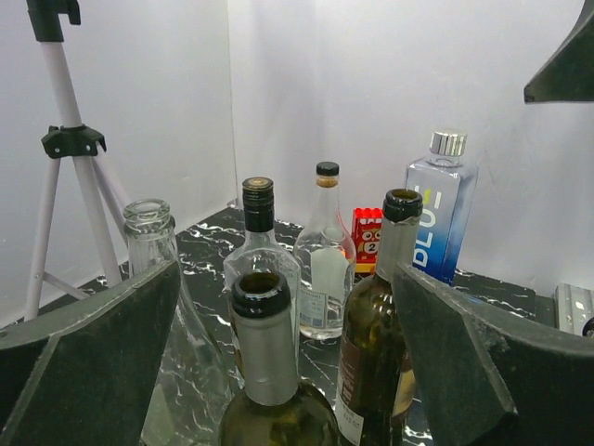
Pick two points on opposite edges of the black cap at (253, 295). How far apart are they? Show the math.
Physical span ≈ 2.4 cm
Edge pixels: (231, 295), (290, 295)
Apparent span = 290 - 231 = 59 px
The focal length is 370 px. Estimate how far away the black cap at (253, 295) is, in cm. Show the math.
Distance from the camera = focal length × physical span / apparent span = 370 × 2.4 / 59 = 15.1 cm
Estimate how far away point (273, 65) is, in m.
0.781
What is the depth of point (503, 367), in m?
0.073
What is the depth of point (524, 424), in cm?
6.9
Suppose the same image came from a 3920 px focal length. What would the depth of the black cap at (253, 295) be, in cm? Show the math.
Distance from the camera = focal length × physical span / apparent span = 3920 × 2.4 / 59 = 159.5 cm
